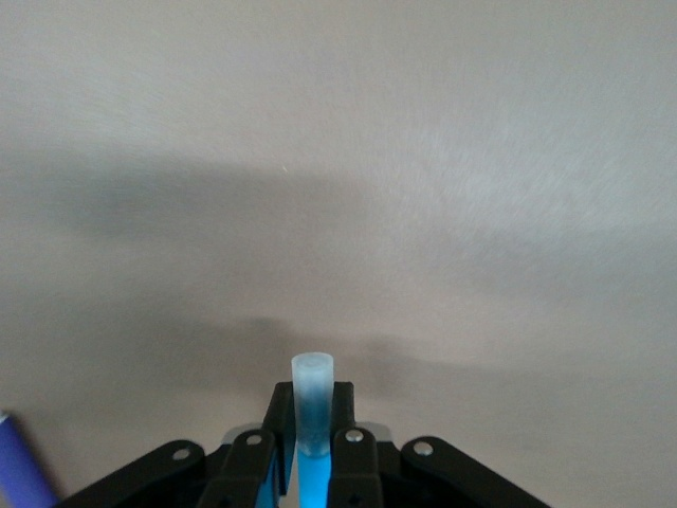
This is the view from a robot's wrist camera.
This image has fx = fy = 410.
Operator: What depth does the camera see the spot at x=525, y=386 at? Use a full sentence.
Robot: The photo places the spot at x=525, y=386 at a depth of 8.0 in.
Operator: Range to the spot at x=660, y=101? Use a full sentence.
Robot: Looking through the camera, the spot at x=660, y=101 is about 7.1 in away.
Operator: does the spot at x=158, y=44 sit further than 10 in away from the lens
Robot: no
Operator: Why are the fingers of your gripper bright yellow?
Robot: They aren't; they're black.
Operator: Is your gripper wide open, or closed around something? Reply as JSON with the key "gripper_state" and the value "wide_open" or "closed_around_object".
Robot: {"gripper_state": "closed_around_object"}
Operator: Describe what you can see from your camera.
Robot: Black gripper fingers with silver screws reach in from the bottom of the view, with a light blue, marker-like cylinder between them. Part of a darker blue-violet object shows at the lower left. The rest of the view is a plain greyish-beige surface with soft shadows and a slight sheen.
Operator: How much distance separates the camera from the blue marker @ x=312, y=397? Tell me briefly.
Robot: The blue marker @ x=312, y=397 sits 5.6 in from the camera.
